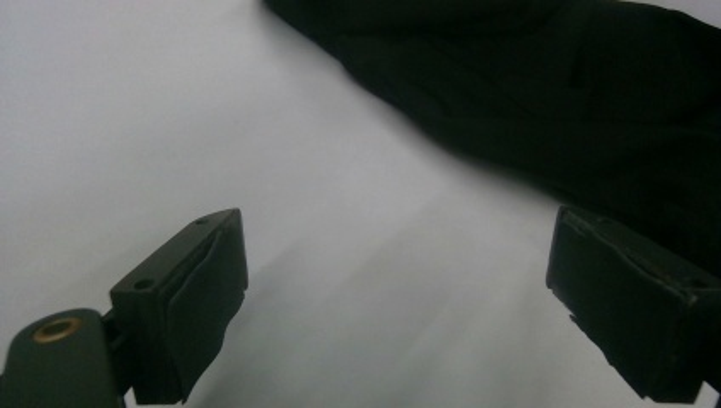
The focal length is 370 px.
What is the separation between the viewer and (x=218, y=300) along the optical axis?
3.12 inches

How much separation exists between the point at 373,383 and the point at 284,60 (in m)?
0.140

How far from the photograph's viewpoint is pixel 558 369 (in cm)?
11.8

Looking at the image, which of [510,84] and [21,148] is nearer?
[21,148]

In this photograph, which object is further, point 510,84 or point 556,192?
point 510,84

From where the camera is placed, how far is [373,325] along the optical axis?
116 millimetres

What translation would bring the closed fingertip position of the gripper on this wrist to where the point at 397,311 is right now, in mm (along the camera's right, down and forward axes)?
(2, 29, 7)

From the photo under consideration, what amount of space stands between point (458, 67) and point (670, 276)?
12.8cm

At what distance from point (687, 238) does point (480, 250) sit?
0.076 meters

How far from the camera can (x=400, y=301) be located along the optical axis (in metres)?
0.121

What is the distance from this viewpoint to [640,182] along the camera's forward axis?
0.147 meters

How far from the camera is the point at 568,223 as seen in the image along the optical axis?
0.279 feet

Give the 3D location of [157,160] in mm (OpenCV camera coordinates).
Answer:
(-73, -15, 133)

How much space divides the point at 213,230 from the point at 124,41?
0.130m

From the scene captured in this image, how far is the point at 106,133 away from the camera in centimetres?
13.4

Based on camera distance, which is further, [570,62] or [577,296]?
[570,62]

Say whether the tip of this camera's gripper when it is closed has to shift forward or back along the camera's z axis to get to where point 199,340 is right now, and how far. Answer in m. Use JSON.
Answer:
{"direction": "back", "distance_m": 0.041}

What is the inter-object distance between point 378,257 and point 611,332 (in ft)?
0.232

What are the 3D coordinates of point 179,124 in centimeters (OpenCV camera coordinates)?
(-6.9, -3.0, 14.2)

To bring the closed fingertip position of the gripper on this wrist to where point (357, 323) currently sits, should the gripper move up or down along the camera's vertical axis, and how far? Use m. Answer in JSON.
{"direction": "down", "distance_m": 0.031}

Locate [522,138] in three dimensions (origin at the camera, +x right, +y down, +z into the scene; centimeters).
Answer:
(6.5, -2.5, 14.4)

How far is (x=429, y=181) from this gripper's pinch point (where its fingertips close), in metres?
0.044

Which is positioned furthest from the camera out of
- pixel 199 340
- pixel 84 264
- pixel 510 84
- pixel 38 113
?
pixel 510 84

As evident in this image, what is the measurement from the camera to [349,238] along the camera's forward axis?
130 millimetres

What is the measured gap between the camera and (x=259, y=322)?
0.111 m

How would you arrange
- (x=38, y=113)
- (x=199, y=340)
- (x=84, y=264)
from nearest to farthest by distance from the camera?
(x=199, y=340)
(x=84, y=264)
(x=38, y=113)

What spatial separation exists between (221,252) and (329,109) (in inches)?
3.76
